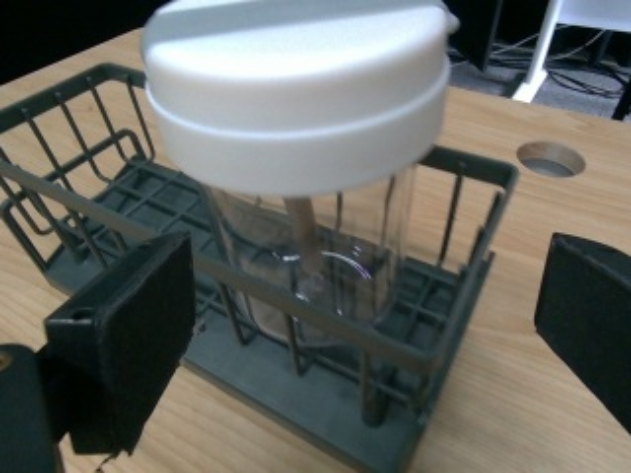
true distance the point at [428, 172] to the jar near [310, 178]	24 centimetres
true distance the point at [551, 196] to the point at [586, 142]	8 centimetres
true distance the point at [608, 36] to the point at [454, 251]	184 centimetres
